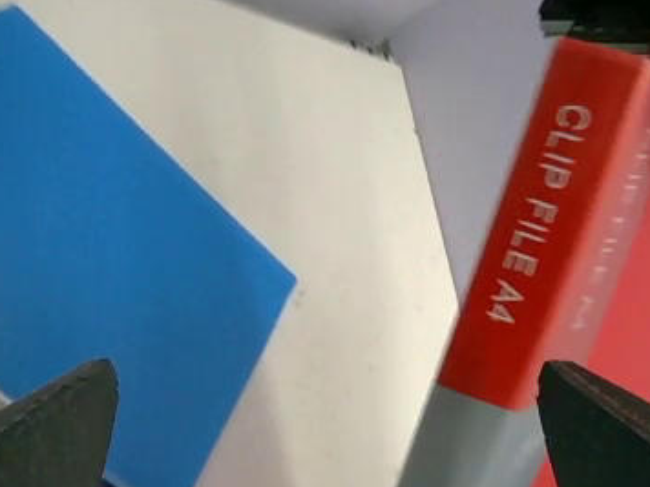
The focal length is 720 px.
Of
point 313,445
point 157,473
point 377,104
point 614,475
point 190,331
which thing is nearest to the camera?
point 614,475

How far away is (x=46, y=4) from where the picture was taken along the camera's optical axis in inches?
21.93

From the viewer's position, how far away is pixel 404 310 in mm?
730

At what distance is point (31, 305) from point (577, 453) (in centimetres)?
40.6

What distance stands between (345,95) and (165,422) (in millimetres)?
428

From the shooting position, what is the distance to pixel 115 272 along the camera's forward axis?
0.51 m

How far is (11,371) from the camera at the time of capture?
43.2 centimetres

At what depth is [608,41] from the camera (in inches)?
7.55

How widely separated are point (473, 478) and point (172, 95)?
505 mm

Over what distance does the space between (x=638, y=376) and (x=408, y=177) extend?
23.20 inches

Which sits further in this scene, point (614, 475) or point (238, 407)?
point (238, 407)

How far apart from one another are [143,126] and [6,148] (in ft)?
0.39

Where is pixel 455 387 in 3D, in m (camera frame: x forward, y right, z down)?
(0.175, 0.032, 0.036)

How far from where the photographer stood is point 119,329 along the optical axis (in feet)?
1.62

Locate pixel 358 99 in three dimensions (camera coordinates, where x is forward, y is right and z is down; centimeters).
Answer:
(79.8, 3.8, -15.9)

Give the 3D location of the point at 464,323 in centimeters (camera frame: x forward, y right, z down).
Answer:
(17.6, 3.4, 2.0)

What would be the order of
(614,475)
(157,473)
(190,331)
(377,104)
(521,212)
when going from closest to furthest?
(614,475)
(521,212)
(157,473)
(190,331)
(377,104)

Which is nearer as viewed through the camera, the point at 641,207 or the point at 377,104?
the point at 641,207

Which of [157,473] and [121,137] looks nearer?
[157,473]

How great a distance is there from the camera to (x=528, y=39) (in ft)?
2.50

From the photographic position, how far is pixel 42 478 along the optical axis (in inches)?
4.35

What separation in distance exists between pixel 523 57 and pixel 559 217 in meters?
0.65

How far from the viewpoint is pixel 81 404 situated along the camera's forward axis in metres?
0.13
